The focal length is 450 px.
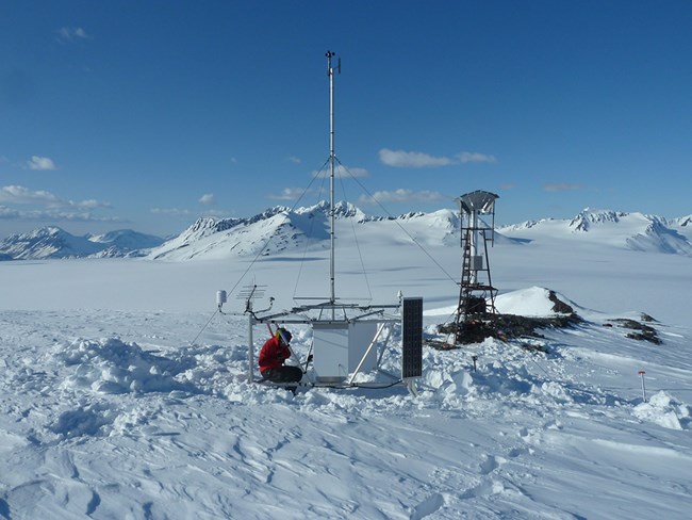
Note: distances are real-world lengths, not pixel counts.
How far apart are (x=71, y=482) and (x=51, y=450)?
103cm

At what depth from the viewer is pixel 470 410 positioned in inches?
341

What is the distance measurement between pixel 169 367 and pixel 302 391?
355 cm

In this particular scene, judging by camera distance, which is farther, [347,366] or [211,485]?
[347,366]

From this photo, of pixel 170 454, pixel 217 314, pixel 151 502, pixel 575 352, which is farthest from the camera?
pixel 217 314

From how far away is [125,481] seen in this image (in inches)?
209

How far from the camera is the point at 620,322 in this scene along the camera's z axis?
24.4 m

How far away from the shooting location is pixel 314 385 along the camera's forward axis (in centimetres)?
977

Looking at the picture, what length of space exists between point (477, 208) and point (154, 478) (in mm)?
16969

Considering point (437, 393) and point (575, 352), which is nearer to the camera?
point (437, 393)

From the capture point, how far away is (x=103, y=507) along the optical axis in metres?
4.81

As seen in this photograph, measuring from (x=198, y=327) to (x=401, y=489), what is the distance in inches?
576

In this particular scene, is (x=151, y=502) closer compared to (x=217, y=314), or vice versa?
(x=151, y=502)

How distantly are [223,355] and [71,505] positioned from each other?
291 inches

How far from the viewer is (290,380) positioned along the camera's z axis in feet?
31.7

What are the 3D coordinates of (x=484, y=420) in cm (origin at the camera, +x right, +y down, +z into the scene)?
(250, 288, 813)

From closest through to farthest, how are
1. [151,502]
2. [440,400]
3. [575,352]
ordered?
[151,502], [440,400], [575,352]

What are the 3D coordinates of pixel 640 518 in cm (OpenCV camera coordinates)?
(330, 290, 508)

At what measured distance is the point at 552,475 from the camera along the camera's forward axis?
6016 mm

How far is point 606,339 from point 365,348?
1492cm

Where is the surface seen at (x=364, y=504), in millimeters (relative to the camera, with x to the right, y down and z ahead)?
(211, 2773, 5137)

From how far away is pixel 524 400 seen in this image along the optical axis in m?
9.46

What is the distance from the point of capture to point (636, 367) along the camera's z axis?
15.6 metres
